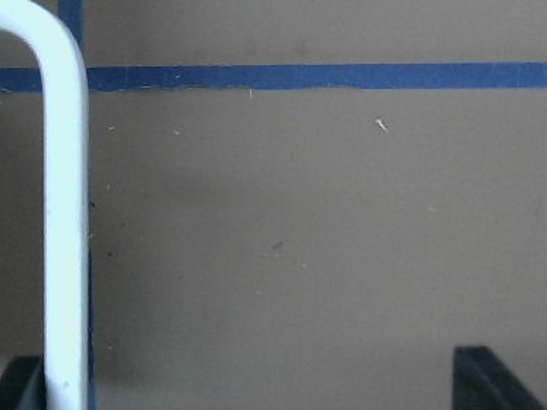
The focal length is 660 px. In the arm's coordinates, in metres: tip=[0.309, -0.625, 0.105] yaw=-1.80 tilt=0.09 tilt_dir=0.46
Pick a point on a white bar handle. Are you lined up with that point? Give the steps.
White bar handle: pixel (61, 209)
Going straight down, the gripper lands at: (247, 263)
Gap right in the image ≈ -0.039 m
Gap up in the image ≈ 0.042 m
Image right, in the arm's axes = (cos(yaw), sin(yaw)) = (cos(-1.80), sin(-1.80)) = (-0.227, -0.974)
Image up, in the arm's axes = (-sin(yaw), cos(yaw)) = (0.974, -0.227)
Move = gap right * image right + gap up * image up = -0.039 * (-0.227, -0.974) + 0.042 * (0.974, -0.227) = (0.050, 0.028) m
Target = tip + move = (0.309, -0.625) + (0.050, 0.028) = (0.359, -0.597) m
Distance to move = sqrt(0.050^2 + 0.028^2) = 0.057 m
Lined up (within 0.02 m)? 0.057 >= 0.02, so no
